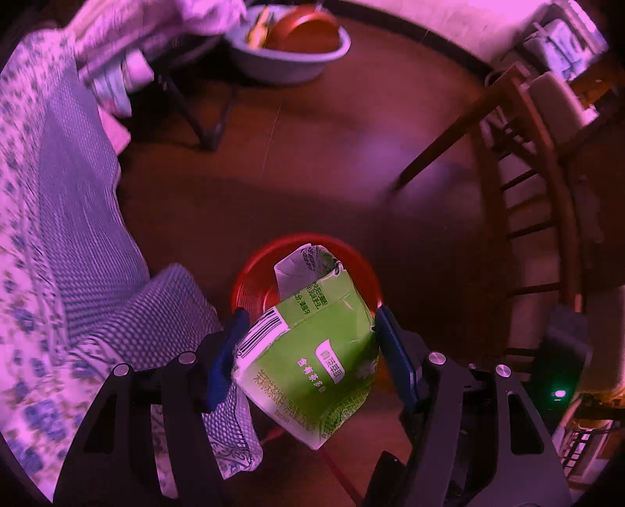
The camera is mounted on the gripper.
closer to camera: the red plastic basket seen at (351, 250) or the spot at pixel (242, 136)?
Closer: the red plastic basket seen at (351, 250)
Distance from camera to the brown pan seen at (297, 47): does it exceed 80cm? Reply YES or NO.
NO
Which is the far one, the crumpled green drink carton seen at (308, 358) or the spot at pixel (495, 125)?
That would be the spot at pixel (495, 125).
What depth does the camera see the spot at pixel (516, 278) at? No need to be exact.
The camera is 23cm from the spot at pixel (516, 278).
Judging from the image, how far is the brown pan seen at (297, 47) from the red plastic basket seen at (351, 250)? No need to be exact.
roughly 56cm
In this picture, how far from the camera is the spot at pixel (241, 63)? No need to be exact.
That's 50cm.
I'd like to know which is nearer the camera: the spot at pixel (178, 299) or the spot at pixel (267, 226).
It's the spot at pixel (178, 299).
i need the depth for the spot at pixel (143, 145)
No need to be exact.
Estimated at 49cm.
